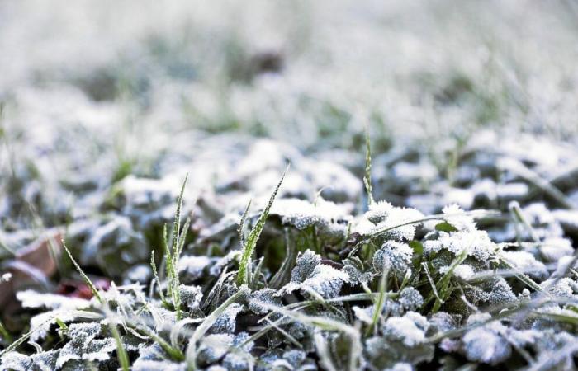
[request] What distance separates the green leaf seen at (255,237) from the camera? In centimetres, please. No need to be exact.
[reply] 30 cm
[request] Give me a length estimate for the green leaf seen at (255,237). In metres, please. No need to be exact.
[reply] 0.05 m
